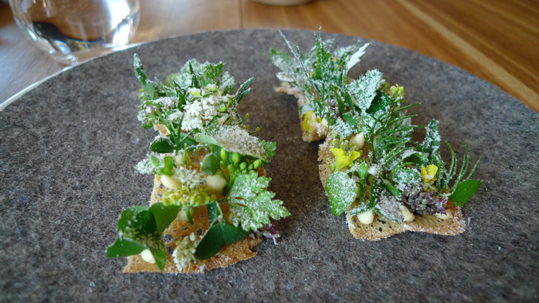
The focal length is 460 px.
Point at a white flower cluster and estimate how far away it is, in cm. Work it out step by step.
Position in the image: (201, 111)
Edges: (182, 126), (227, 95)
Apparent span = sqrt((227 - 182)**2 + (126 - 95)**2) = 55 px
Real span ~ 2.2 cm
Depth = focal length * real span / apparent span = 460 * 2.2 / 55 = 18.4 cm
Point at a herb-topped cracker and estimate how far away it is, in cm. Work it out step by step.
Position in the image: (197, 178)
Edges: (191, 271), (206, 64)
Apparent span = sqrt((206 - 191)**2 + (271 - 64)**2) = 208 px
Real span ~ 7.8 cm
Depth = focal length * real span / apparent span = 460 * 7.8 / 208 = 17.2 cm
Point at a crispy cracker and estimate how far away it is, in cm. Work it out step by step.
Position in the image: (387, 225)
Edges: (320, 179), (458, 234)
Apparent span = sqrt((458 - 320)**2 + (234 - 179)**2) = 149 px
Real span ~ 5.8 cm
Depth = focal length * real span / apparent span = 460 * 5.8 / 149 = 17.9 cm
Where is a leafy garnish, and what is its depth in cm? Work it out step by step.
Position in the image: (143, 232)
Edges: (112, 257), (176, 206)
Apparent span = sqrt((176 - 112)**2 + (257 - 206)**2) = 82 px
Real span ~ 2.8 cm
Depth = focal length * real span / apparent span = 460 * 2.8 / 82 = 15.7 cm
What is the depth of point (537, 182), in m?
0.198
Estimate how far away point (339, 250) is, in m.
0.178
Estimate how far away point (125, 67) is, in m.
0.259
